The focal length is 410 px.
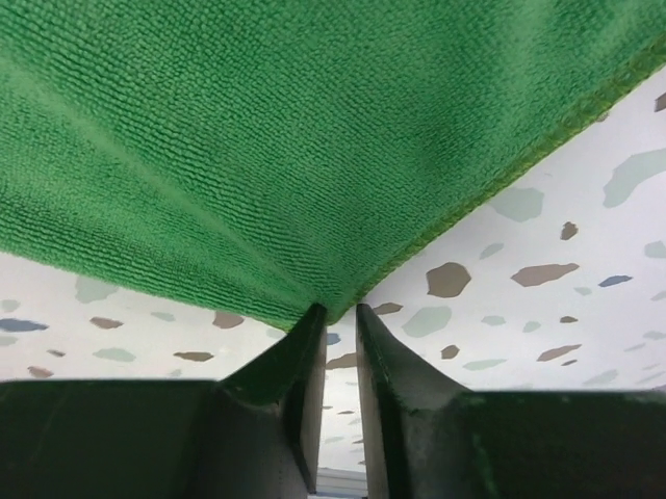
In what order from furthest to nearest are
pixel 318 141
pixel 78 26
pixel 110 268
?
pixel 110 268 → pixel 318 141 → pixel 78 26

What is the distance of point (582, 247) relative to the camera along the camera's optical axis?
134mm

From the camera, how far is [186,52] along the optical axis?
0.277 feet

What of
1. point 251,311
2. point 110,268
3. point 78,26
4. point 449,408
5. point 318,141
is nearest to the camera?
point 449,408

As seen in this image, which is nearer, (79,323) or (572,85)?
(572,85)

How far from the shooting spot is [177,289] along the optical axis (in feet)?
0.434

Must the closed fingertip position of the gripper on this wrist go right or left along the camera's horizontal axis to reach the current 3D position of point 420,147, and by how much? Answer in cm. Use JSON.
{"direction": "right", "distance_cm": 2.1}

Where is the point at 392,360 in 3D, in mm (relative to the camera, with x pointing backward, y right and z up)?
(-87, 11, -22)

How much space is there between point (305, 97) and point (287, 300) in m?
0.074

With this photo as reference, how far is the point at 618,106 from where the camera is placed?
3.68 inches

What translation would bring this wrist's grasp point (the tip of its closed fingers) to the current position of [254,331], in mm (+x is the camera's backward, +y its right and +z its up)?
(-10, -32, -11)

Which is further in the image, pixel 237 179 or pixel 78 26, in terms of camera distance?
pixel 237 179

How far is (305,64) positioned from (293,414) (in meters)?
0.070

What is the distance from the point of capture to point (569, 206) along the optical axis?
0.118 m

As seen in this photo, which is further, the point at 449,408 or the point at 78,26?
the point at 78,26

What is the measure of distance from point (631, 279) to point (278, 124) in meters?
0.141

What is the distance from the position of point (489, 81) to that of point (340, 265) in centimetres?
6.8

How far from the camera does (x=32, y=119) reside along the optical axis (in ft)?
0.307

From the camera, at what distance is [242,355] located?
0.174 meters

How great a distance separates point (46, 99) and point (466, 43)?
3.61 inches

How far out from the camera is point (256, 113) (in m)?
0.095

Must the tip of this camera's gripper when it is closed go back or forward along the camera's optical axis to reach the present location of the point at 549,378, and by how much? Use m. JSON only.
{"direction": "forward", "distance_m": 0.074}

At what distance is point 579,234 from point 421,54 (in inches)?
3.19

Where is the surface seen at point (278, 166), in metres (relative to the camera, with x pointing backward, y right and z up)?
(-0.105, -0.016, 0.023)

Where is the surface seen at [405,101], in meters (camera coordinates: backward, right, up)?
(-0.093, 0.015, 0.035)

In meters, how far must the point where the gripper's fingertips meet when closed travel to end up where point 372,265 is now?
0.026

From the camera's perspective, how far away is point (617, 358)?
0.208m
